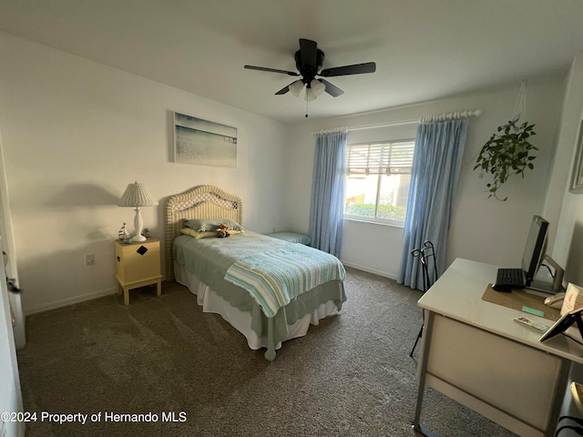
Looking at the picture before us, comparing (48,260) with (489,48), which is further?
(48,260)

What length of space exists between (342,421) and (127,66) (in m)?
3.75

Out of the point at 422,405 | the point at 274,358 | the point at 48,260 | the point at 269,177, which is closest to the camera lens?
the point at 422,405

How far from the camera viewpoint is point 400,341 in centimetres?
213

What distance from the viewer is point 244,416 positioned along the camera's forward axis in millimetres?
1392

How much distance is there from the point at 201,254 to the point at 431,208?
2980 millimetres

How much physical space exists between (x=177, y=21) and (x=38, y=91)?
62.8 inches

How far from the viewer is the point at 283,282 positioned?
1899mm

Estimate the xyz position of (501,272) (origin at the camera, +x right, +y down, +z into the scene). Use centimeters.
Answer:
(157, 40, 170)

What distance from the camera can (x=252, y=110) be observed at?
3.82 metres

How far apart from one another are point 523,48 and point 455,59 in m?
0.46

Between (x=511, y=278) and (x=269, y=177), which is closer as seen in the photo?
(x=511, y=278)

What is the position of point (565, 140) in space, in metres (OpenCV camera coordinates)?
(2.41, -0.69, 2.00)

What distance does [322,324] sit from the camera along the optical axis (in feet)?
7.78

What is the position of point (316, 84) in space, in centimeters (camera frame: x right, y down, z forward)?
(23, -123, 208)

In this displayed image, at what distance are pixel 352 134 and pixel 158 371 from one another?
12.9 ft

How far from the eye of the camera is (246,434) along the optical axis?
4.22 feet

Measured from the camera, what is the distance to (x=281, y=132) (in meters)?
4.49

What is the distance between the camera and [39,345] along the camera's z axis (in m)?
1.85

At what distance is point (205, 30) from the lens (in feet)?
6.00

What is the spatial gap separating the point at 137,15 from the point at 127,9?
0.06 m

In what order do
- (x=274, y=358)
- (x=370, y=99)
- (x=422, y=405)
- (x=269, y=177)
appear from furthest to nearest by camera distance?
(x=269, y=177) > (x=370, y=99) > (x=274, y=358) > (x=422, y=405)
